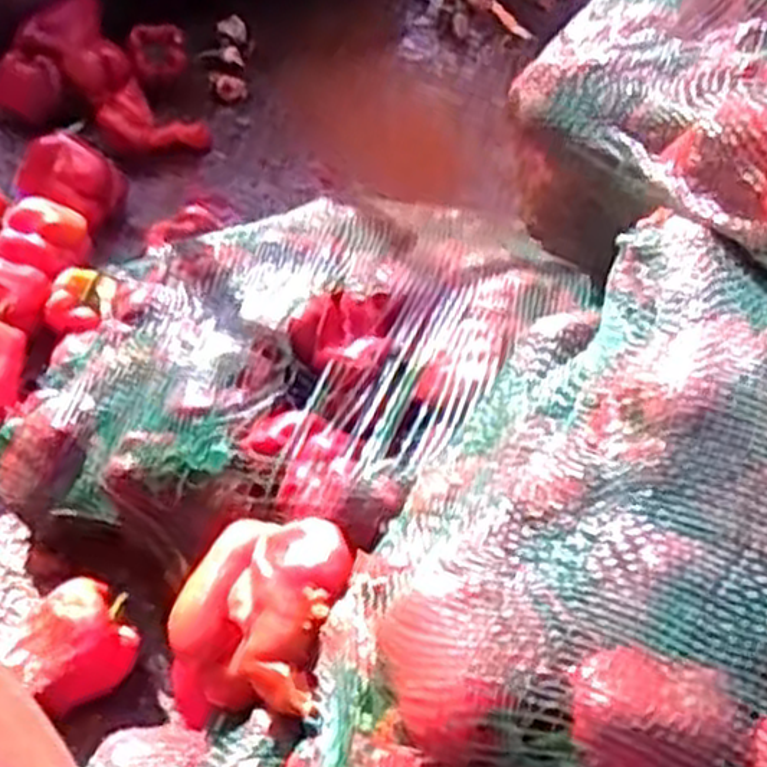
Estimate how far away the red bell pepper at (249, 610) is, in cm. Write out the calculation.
Opposite edges: (289, 520), (289, 718)
Real size ≈ 13.6 cm
Size in pixels = 718 − 520 = 198 px
Focal length ≈ 1090 px
Depth = focal length × real size ÷ size in pixels = 1090 × 13.6 ÷ 198 = 74.9 cm
